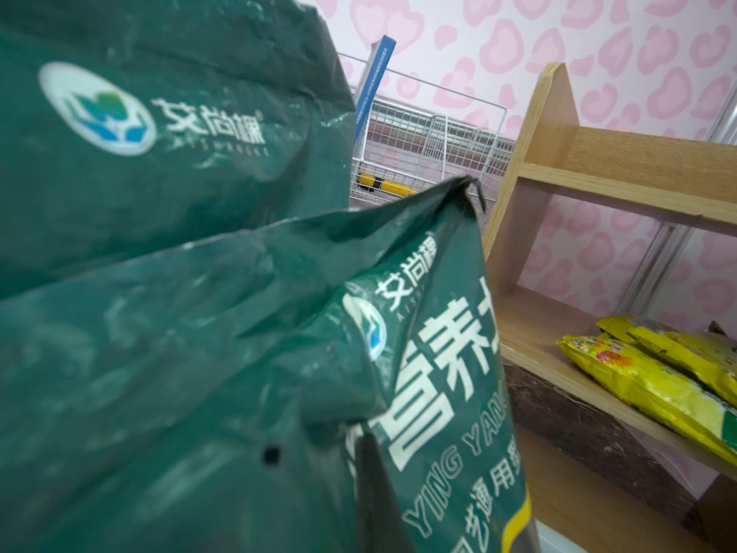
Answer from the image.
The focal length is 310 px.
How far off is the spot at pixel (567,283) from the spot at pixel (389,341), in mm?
688 mm
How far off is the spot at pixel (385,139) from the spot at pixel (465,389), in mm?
495 mm
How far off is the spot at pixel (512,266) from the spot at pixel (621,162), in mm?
198 mm
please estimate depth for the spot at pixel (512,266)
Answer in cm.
43.2 cm
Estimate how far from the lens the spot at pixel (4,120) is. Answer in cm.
6.2 cm
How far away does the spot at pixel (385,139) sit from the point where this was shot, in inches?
21.3 in
